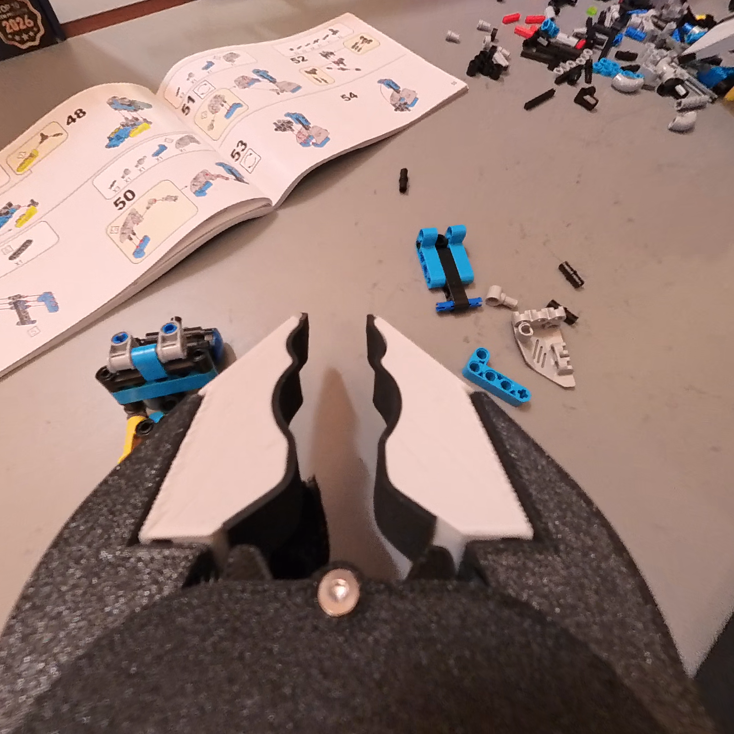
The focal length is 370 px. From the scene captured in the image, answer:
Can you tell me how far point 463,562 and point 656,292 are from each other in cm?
22.2

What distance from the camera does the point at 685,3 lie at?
1.061 feet

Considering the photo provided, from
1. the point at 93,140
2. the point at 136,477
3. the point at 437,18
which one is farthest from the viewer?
the point at 437,18

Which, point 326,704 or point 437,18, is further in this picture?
point 437,18

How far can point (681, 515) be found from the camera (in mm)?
171

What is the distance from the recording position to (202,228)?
0.601 feet

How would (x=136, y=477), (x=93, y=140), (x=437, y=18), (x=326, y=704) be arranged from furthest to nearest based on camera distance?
(x=437, y=18) → (x=93, y=140) → (x=136, y=477) → (x=326, y=704)

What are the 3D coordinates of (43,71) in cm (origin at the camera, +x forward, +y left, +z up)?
(23.2, 22.4, 20.5)

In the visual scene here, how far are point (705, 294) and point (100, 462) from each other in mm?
320

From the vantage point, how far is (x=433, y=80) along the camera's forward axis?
26.7 cm

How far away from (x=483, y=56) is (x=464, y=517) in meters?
0.346

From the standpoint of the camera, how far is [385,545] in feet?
0.499

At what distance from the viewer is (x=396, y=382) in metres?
0.100

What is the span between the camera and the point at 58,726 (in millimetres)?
40

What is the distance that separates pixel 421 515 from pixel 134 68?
345 millimetres

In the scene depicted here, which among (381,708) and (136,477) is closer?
(381,708)

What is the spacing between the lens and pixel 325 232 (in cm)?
20.8

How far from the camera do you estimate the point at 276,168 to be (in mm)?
207

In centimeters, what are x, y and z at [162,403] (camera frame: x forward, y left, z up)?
(13.9, 8.0, -1.4)

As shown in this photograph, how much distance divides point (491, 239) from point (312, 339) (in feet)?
0.402

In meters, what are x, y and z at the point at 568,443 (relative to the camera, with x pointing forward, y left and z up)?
(0.177, -0.091, -0.034)

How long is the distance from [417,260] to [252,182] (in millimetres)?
106
